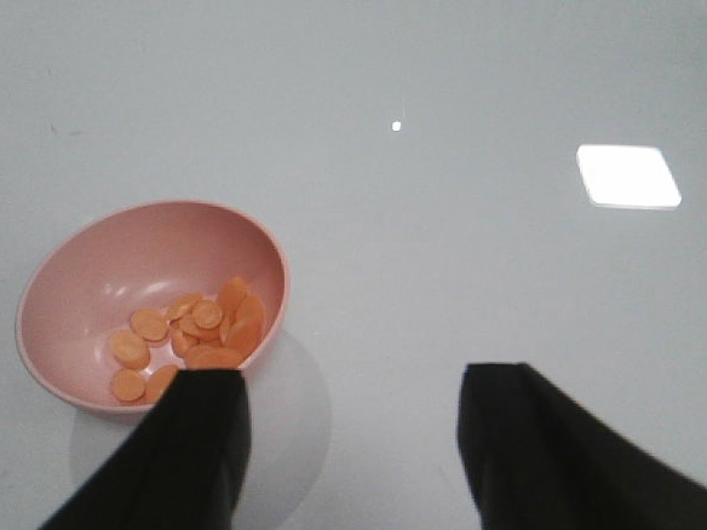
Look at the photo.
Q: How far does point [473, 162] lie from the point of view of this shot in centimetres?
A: 46.3 cm
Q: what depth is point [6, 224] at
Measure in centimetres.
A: 41.4 cm
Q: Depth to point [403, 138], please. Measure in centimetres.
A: 48.1 cm
